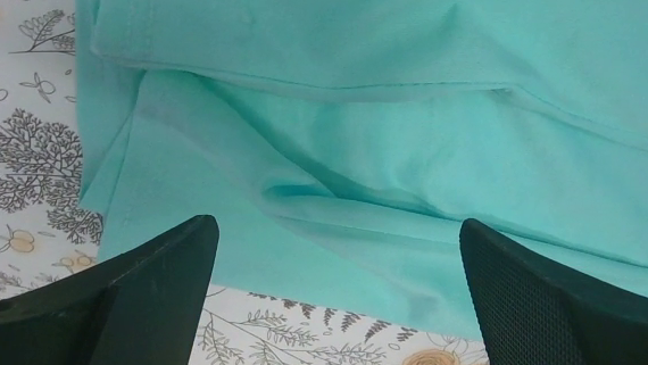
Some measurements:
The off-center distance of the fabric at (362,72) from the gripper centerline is 1.0 centimetres to the right.
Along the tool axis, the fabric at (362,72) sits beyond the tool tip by 6.5 centimetres.
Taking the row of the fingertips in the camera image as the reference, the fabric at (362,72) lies above it.
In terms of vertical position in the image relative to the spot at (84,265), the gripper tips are further up.
